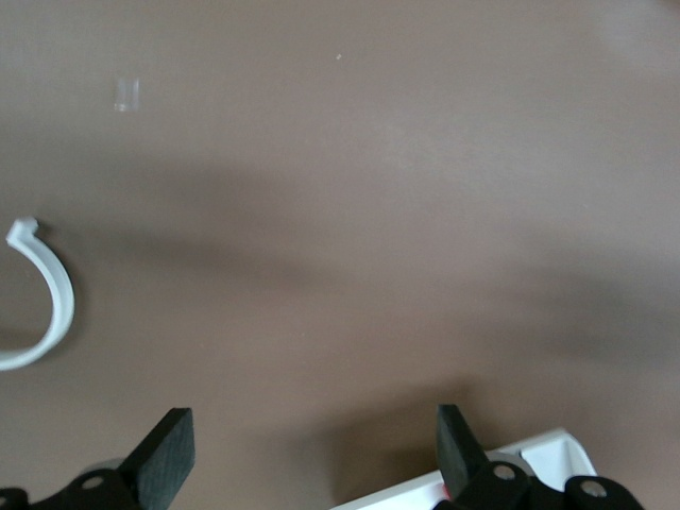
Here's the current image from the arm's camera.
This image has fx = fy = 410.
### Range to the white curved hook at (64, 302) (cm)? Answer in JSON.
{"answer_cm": 43.7}

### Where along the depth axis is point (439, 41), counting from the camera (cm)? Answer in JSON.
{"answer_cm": 41.6}

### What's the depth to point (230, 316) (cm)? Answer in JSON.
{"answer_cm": 46.9}

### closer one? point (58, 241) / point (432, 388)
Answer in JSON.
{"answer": "point (58, 241)"}

